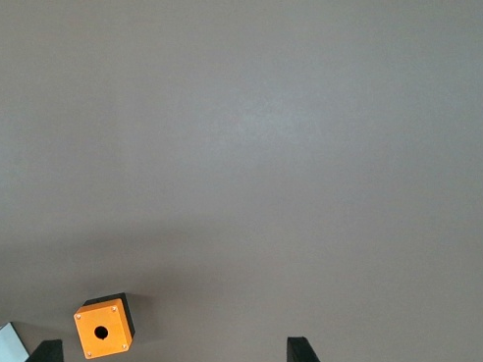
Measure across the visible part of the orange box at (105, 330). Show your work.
Actual size ≈ 9.0 cm
Opposite edges: (98, 298), (110, 353)
Apparent size = √((110 - 98)² + (353 - 298)²) = 56 px
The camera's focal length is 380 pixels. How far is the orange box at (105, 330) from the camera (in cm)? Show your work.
Distance = focal length × actual size / apparent size = 380 × 9.0 / 56 = 61.1 cm
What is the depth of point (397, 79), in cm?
60.6
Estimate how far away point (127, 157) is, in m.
0.630
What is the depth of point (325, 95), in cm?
61.2
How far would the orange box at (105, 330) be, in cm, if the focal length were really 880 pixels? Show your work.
Distance = focal length × actual size / apparent size = 880 × 9.0 / 56 = 141.4 cm
